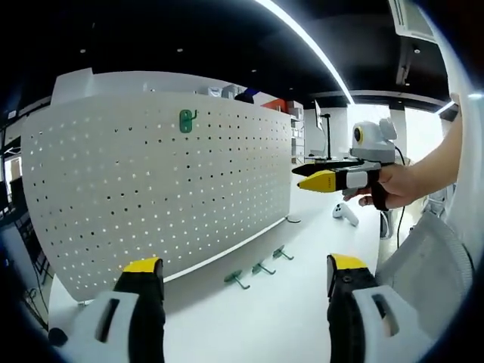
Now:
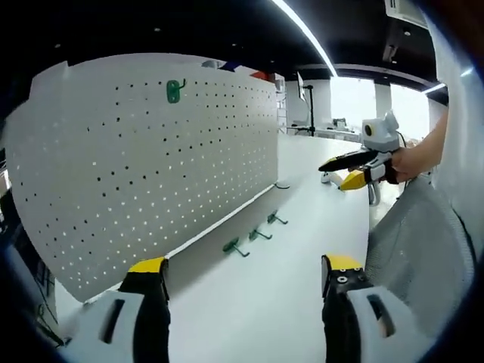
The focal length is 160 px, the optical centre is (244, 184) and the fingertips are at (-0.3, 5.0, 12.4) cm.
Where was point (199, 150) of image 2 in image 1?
[209, 181]
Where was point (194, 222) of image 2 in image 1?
[199, 250]
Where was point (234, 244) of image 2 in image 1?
[236, 276]
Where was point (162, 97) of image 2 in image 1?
[175, 126]
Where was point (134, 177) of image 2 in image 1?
[143, 201]
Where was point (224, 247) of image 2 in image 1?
[226, 278]
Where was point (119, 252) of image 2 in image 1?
[121, 266]
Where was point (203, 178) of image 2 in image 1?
[211, 208]
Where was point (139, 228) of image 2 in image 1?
[143, 249]
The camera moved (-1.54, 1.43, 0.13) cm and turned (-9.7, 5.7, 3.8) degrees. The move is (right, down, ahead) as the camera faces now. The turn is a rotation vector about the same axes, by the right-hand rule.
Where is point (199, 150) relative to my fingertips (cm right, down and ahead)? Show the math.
In image 1: (209, 181)
Lens distortion: small
Without the rotation = (209, 181) rotated by (9.7, -5.7, -3.8) degrees = (190, 156)
Parallax in x = 190 − 199 = -9 px, too small to triangulate
Depth ≈ 30.9 cm
Right of the camera ≈ -9.0 cm
Down from the camera ≈ -6.8 cm
Offset = (right, down, depth) − fingertips = (-9.0, -6.8, 30.9) − (-0.3, 5.0, 12.4) = (-8.7, -11.8, 18.5) cm
If I closed now, would that point be between the fingertips? no
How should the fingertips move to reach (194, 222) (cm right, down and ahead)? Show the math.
In image 1: (199, 250)
Lens distortion: small
Without the rotation = (199, 250) rotated by (9.7, -5.7, -3.8) degrees = (188, 225)
Parallax in x = 188 − 194 = -6 px, too small to triangulate
Depth ≈ 33.6 cm
Right of the camera ≈ -10.9 cm
Down from the camera ≈ 8.4 cm
Offset = (right, down, depth) − fingertips = (-10.9, 8.4, 33.6) − (-0.3, 5.0, 12.4) = (-10.6, 3.4, 21.2) cm
If I closed now, would that point be between the fingertips? no
